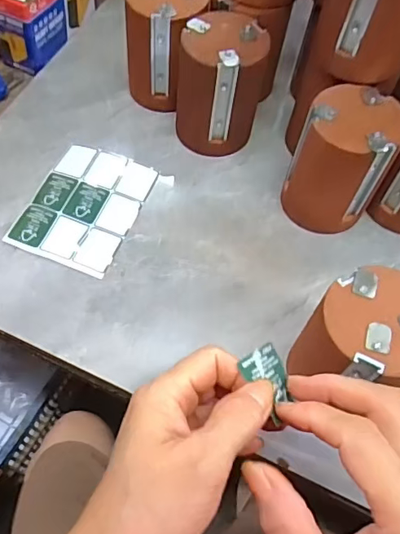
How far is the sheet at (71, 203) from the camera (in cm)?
46.9
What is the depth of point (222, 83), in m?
0.431
